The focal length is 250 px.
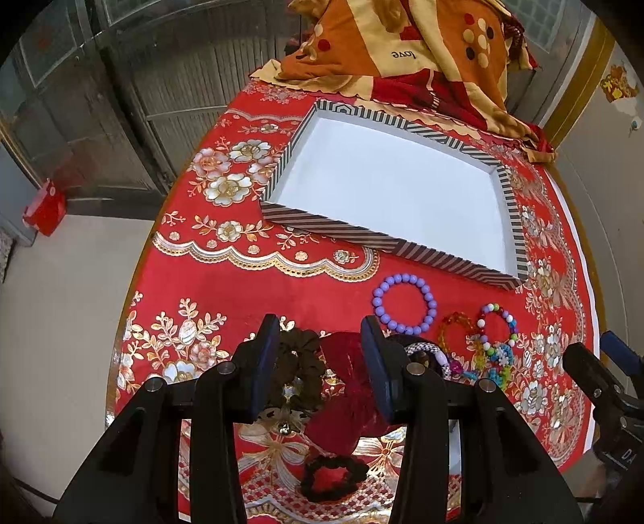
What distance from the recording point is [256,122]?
35.8 cm

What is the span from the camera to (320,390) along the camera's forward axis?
0.635 ft

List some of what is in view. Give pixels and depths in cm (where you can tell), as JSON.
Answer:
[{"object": "dark red scrunchie", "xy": [345, 398], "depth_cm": 18.0}, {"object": "brown scrunchie", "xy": [300, 362], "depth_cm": 19.9}, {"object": "black scrunchie", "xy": [333, 477]}, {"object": "purple bead bracelet", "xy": [404, 296]}, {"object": "white floor", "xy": [403, 189], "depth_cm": 30.5}]

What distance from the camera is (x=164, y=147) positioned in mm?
929

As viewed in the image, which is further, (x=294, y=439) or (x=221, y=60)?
(x=221, y=60)

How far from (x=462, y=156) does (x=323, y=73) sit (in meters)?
0.324

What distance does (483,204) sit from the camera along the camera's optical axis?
30.9 cm

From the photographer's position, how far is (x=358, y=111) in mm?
333

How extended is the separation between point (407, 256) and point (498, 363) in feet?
0.552

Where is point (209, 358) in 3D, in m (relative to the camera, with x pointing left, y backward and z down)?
(0.105, -0.211, 0.092)

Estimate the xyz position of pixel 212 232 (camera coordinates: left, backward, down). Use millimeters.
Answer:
(122, -266, -36)

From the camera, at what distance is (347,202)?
0.289 m

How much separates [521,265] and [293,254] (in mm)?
286

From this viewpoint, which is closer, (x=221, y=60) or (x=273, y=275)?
(x=273, y=275)

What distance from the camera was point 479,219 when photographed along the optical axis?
11.67 inches

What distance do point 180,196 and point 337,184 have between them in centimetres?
20.1

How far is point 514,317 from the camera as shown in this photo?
0.241 m

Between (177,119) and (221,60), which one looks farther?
(177,119)
